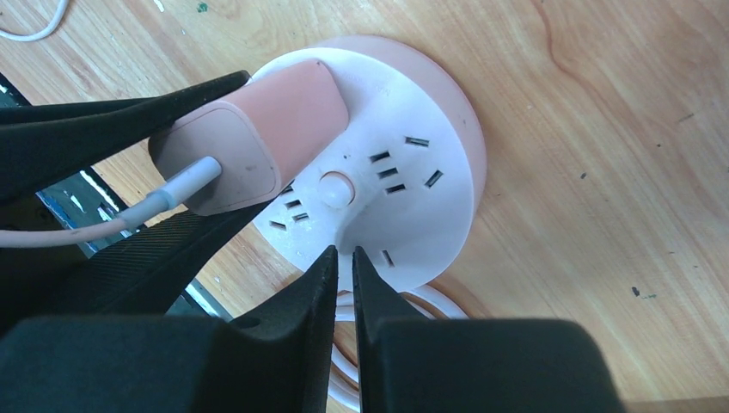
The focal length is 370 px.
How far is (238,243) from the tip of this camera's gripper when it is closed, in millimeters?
100

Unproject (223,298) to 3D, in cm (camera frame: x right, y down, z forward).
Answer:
(-9.5, 6.5, 25.6)

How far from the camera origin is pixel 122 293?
86 millimetres

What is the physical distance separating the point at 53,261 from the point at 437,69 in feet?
0.447

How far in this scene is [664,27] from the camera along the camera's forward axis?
10.4cm

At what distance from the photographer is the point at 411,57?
11.9 centimetres

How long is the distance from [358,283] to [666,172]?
10.8 cm

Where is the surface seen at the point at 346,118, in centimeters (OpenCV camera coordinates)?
(-0.5, -2.7, 11.7)

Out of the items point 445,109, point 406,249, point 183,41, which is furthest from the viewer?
point 183,41

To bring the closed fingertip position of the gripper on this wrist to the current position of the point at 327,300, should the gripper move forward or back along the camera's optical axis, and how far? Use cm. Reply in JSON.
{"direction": "back", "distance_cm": 3.3}

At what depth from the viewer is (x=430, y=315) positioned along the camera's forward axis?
0.188m

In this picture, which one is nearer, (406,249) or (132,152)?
(406,249)

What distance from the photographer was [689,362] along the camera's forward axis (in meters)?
0.148

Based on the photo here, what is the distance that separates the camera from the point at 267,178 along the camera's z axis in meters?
0.091

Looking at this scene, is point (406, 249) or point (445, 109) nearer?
point (445, 109)

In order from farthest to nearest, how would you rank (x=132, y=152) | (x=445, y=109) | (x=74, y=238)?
1. (x=132, y=152)
2. (x=445, y=109)
3. (x=74, y=238)

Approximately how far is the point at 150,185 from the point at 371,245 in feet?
0.540

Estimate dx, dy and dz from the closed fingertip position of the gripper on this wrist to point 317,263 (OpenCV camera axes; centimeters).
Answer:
(-0.8, -0.1, -3.1)

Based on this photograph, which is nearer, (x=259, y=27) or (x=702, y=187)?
(x=702, y=187)

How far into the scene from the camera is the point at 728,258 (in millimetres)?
125

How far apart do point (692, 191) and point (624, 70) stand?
0.047m

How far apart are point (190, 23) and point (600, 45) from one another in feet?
0.534

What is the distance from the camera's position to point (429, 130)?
4.45 inches

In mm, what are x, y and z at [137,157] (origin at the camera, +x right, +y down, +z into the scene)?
(-136, -28, 223)

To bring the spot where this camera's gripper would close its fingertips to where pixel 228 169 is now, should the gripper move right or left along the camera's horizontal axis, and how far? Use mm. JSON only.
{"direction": "left", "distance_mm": 28}

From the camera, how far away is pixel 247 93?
9.0 centimetres

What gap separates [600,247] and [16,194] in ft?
0.571
